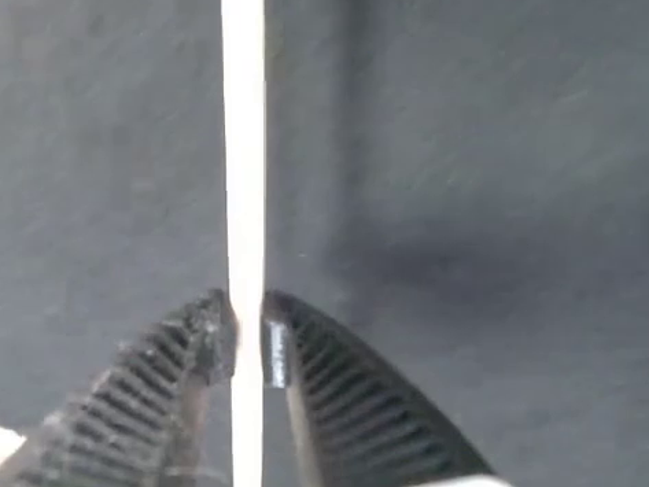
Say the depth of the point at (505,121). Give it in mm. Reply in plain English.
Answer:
Relative to the camera, the point at (505,121) sits at a depth of 131 mm.
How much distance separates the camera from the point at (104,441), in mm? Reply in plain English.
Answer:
The distance from the camera to the point at (104,441) is 90 mm.
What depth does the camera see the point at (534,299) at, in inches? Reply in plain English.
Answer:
From the lens, the point at (534,299) is about 6.1 in away.
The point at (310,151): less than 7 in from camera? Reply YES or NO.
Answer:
YES
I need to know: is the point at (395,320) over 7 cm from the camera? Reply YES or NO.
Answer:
YES
